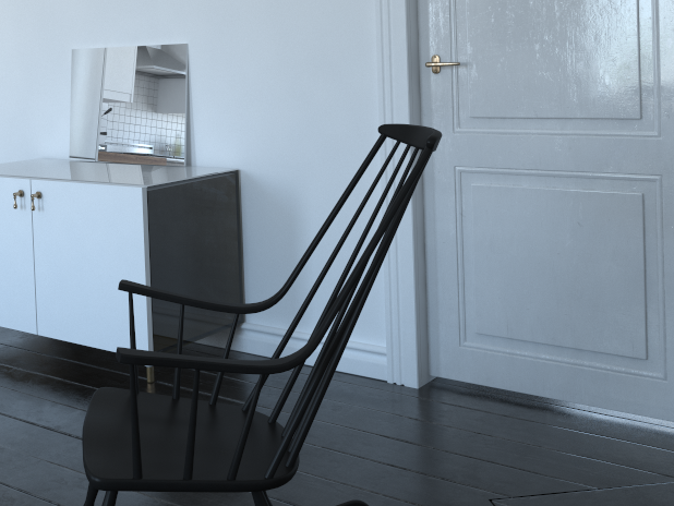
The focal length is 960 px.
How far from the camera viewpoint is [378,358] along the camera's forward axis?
3595mm

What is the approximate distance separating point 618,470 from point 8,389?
207 cm

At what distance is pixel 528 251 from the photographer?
3271 mm

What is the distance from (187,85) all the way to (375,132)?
892 millimetres

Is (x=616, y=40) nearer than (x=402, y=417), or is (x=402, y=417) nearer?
(x=616, y=40)

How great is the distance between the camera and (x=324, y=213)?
3.62 meters

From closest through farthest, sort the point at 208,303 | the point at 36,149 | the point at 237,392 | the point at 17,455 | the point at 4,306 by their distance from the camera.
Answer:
the point at 208,303 → the point at 17,455 → the point at 237,392 → the point at 4,306 → the point at 36,149

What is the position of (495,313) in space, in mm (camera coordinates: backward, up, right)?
(-3381, -195, 530)

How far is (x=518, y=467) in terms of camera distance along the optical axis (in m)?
2.88

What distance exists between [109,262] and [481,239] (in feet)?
4.33

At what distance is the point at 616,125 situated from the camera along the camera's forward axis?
304cm

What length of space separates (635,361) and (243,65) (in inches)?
68.2

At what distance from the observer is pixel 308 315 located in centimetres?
375

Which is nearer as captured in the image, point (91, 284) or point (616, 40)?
point (616, 40)

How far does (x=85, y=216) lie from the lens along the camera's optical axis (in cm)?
351

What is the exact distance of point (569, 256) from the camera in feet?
10.5

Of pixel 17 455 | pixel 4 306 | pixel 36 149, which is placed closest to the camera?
pixel 17 455

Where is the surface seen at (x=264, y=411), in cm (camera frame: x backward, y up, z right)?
(-330, -52, -24)

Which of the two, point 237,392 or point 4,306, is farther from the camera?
point 4,306

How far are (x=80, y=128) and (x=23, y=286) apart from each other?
809 millimetres

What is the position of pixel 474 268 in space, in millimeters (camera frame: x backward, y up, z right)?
(-3388, -48, 467)

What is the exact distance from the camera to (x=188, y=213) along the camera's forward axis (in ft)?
31.5

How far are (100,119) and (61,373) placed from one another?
3.66ft
